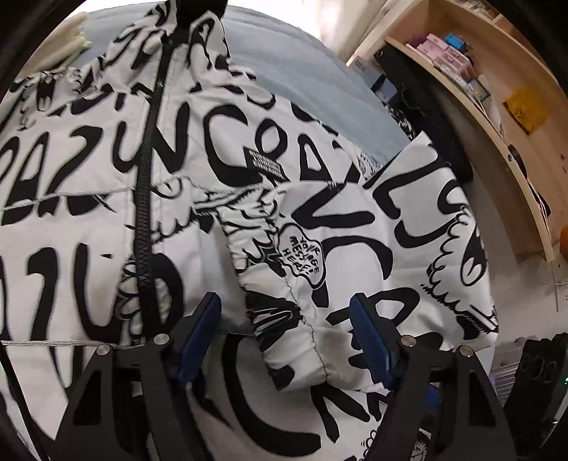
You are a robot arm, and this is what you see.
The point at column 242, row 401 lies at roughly 10 centimetres from the camera.
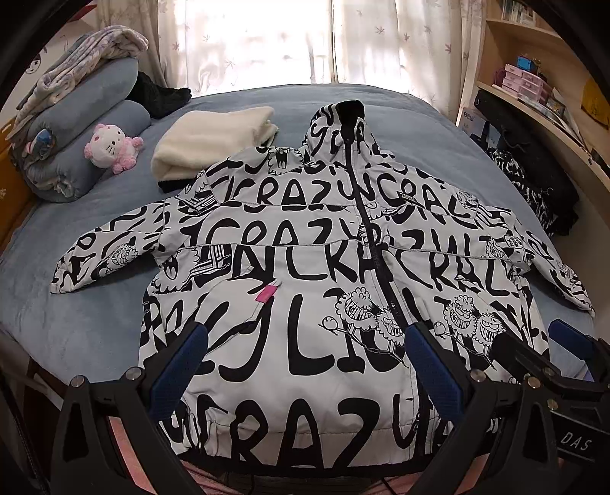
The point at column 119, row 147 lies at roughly 55 centimetres from the camera.
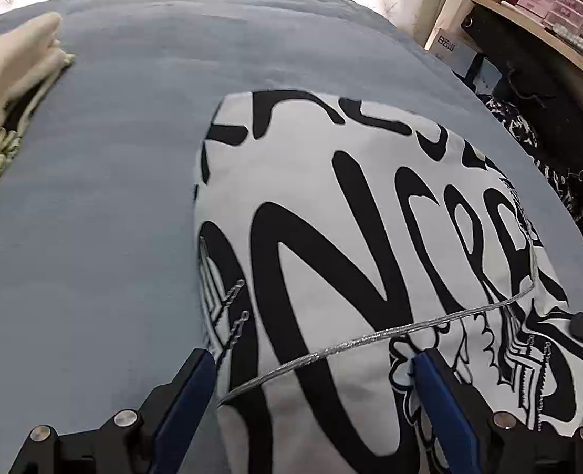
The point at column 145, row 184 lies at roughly 21 centimetres from the camera.
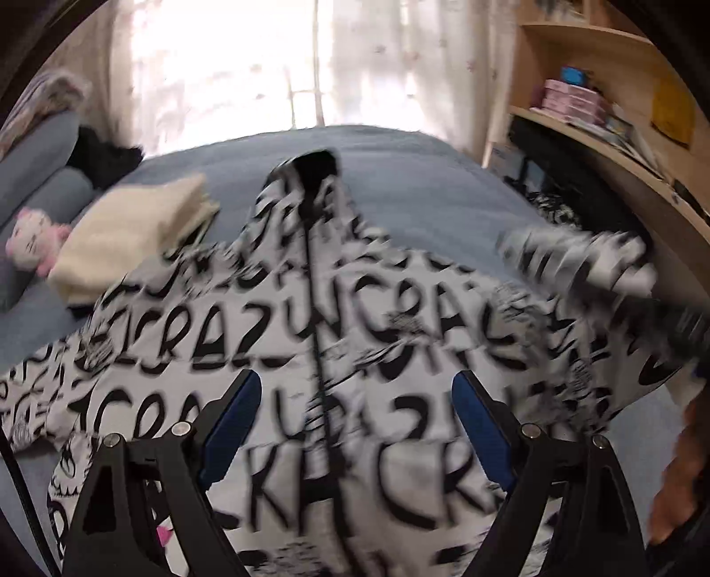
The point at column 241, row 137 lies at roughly 94 centimetres from the camera.
